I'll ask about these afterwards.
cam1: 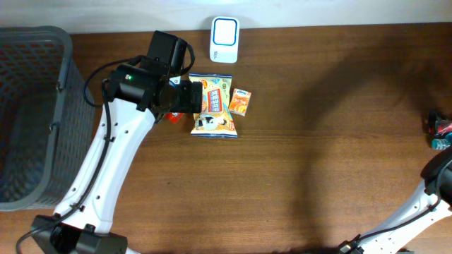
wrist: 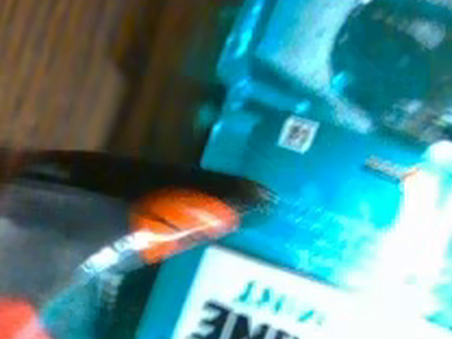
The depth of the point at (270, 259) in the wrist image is 0.149m.
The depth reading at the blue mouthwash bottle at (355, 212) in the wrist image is 0.153m.
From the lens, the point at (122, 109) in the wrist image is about 0.178m away.
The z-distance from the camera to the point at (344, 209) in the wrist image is 0.152m.
